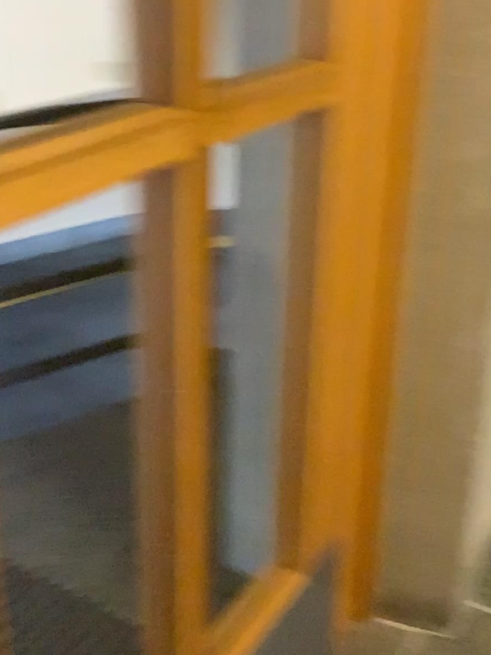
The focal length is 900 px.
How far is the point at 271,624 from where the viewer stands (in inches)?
62.3

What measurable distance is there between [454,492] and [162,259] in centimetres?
101

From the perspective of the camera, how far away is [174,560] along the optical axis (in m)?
1.24

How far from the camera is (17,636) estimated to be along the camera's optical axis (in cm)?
190

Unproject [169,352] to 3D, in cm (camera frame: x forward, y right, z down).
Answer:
(109, -9, 3)

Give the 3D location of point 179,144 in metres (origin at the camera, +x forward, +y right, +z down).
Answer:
(0.97, -0.07, -0.20)

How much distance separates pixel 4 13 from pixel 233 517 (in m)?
1.52

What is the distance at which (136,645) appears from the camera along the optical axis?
73.8 inches

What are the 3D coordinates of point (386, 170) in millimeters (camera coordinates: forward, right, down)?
(1551, 247, -275)

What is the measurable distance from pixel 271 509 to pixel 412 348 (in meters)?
0.48

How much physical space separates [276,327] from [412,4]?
2.13 ft

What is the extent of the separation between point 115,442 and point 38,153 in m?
1.87

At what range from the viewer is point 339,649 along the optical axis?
1916mm

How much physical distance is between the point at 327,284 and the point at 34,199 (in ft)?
2.38

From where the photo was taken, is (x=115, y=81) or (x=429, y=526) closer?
(x=115, y=81)

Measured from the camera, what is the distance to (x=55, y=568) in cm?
210

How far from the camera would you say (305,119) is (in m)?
1.27

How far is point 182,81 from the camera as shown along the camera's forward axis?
97 cm

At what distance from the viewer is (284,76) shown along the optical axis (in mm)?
1179
